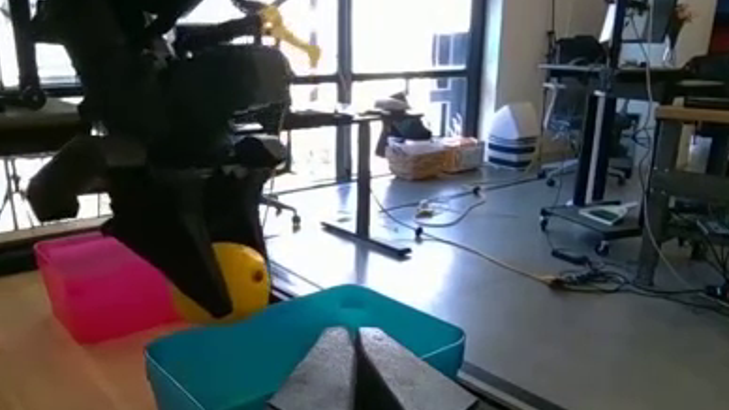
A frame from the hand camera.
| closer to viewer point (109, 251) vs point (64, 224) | Point (109, 251) |
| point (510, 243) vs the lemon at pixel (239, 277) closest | The lemon at pixel (239, 277) |
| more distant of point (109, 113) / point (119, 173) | Point (109, 113) |
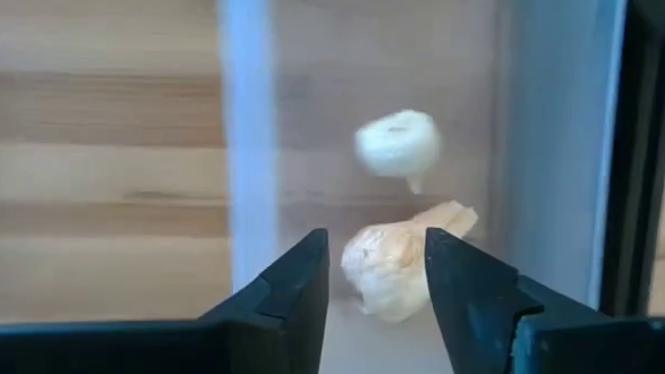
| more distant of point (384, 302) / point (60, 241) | Point (60, 241) |
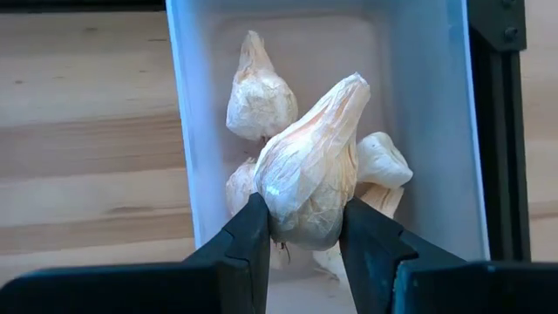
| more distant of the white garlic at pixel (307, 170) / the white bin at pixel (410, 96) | The white bin |
